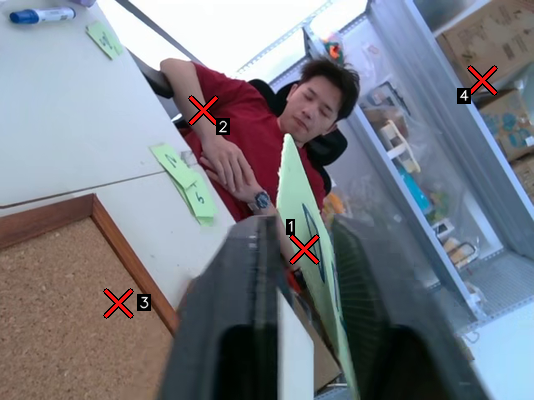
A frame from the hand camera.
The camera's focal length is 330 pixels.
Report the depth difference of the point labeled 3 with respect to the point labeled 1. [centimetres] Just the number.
15.6
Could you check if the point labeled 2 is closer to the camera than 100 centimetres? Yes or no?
yes
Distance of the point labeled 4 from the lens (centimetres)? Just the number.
106.6
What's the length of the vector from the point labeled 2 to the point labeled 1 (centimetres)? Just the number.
81.5
